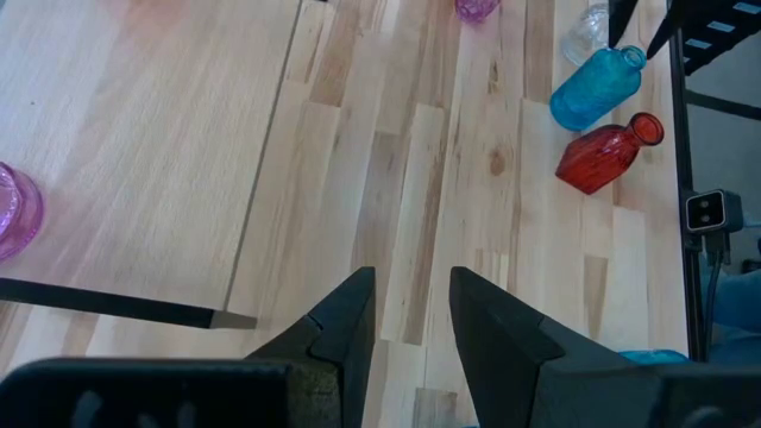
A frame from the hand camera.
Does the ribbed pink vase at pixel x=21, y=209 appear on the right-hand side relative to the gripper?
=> No.
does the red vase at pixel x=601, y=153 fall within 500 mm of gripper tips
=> Yes.
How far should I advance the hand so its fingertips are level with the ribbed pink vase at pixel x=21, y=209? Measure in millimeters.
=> Approximately 115 mm.
